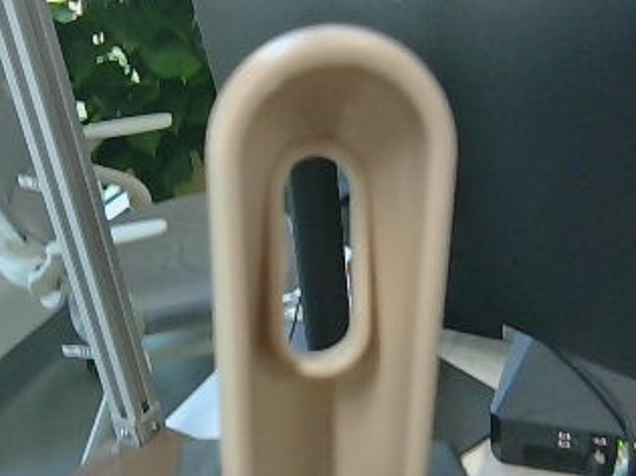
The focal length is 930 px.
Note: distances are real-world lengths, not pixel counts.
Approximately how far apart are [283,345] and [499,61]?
0.546 meters

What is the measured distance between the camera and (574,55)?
604mm

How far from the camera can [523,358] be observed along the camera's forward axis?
0.935 meters

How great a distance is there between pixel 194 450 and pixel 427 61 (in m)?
0.604

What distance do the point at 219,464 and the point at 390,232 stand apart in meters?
0.044

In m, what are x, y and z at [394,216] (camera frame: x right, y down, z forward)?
(0.011, -0.003, 0.135)

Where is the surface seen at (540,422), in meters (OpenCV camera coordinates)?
(0.197, 0.165, 0.841)

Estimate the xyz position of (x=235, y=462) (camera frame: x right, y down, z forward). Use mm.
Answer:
(-12, 33, 135)

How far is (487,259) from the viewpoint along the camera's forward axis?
784 mm

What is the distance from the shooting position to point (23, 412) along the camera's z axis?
276.1 cm

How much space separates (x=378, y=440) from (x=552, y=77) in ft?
1.712

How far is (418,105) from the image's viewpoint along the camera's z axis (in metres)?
0.122

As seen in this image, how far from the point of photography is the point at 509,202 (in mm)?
725

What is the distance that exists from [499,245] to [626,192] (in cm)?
14.6

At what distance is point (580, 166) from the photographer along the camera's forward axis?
64.9 centimetres

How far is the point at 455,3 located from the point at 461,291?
279mm

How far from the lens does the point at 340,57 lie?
0.120 metres

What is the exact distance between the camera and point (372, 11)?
2.423 ft
